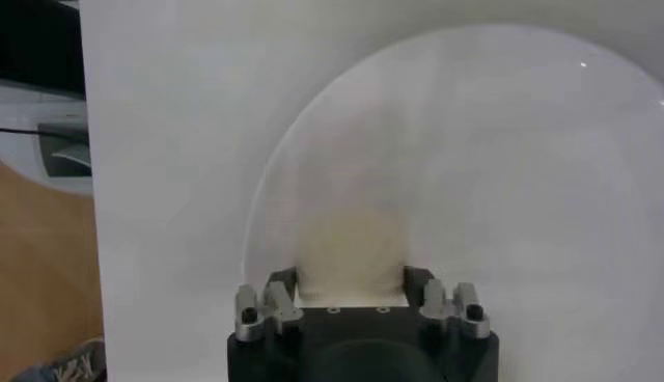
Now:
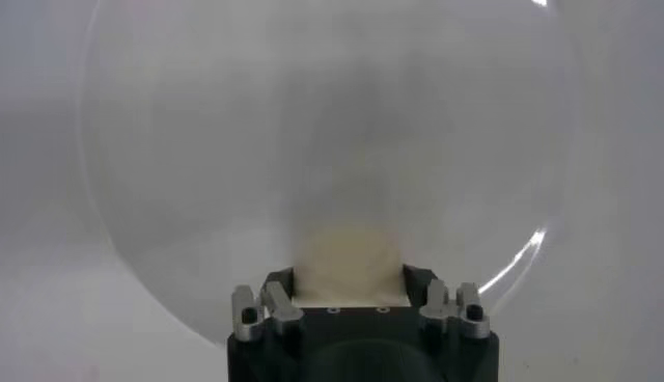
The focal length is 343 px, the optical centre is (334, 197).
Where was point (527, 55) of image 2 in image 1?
out of view
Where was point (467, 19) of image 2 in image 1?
[619, 175]
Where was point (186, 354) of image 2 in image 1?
out of view
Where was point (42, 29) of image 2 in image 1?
[220, 162]
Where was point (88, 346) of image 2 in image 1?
out of view
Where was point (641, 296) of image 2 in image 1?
out of view
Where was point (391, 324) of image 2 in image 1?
on the gripper
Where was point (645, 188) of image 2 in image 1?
out of view
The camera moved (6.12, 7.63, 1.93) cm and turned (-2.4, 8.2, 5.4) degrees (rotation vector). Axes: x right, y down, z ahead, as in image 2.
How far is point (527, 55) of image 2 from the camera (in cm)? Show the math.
Match in image 1: out of view, so can't triangulate
Estimated depth ~ 22.4 cm
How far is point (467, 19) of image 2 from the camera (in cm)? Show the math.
Match in image 1: (619, 175)
Lens distortion: small
Without the rotation = (619, 175) rotated by (2.4, -8.2, -5.4) degrees = (542, 141)
Shift in y = 141 - 19 = 122 px
Pixels from centre = 141 - 197 = -56 px
Depth = (focal length * move down - pixels from centre * move ahead) / shift = (343 * 7.63 - (-56) * 1.93) / 122 = (2617.09 - (-108.08)) / 122 = 2725.17 / 122 = 22.3 cm
